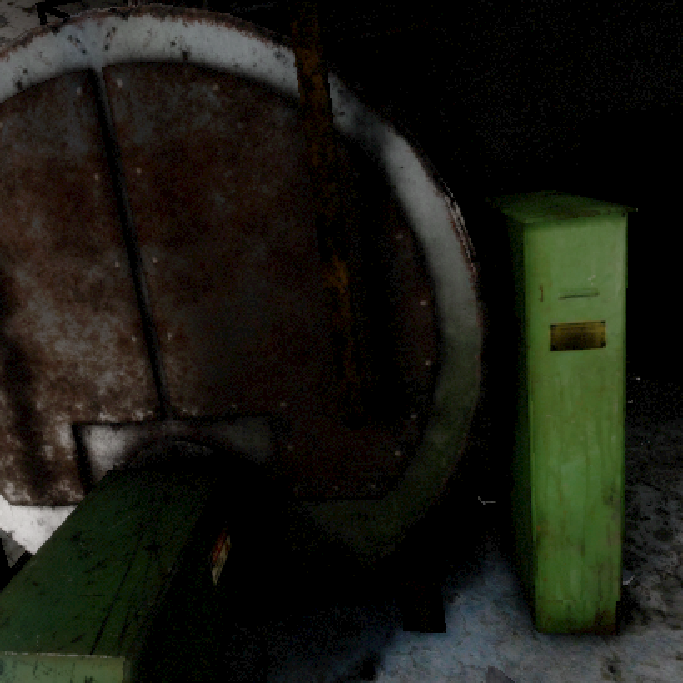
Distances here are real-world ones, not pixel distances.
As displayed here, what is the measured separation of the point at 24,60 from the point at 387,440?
2.78 m

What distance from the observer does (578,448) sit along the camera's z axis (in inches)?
118

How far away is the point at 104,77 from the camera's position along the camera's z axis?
249 cm

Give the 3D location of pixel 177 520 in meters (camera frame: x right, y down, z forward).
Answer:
(-0.79, 0.83, 2.55)

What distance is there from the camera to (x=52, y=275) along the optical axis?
9.41 ft

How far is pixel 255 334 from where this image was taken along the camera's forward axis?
9.45 ft

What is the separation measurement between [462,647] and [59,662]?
7.69ft

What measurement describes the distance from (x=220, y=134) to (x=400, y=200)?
0.96m

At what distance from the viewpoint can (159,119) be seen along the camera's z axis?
254cm

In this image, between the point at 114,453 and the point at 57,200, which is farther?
the point at 114,453

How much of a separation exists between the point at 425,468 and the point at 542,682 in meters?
1.28

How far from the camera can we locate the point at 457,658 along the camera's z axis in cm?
331

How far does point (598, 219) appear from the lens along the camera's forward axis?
8.53 ft

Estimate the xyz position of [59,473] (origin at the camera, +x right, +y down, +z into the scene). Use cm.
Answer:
(-178, 82, 331)

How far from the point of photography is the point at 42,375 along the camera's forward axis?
309 centimetres

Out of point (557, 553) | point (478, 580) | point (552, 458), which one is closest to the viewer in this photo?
point (552, 458)

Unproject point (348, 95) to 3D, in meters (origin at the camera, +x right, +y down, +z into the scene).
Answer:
(0.03, -1.19, 2.47)

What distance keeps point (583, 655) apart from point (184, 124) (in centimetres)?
363

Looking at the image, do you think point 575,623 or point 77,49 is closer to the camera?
point 77,49

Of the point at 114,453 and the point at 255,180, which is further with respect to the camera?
the point at 114,453

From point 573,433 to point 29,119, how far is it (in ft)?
10.9

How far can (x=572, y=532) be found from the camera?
3.18 metres

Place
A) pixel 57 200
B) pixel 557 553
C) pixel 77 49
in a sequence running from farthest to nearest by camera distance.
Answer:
pixel 557 553 → pixel 57 200 → pixel 77 49
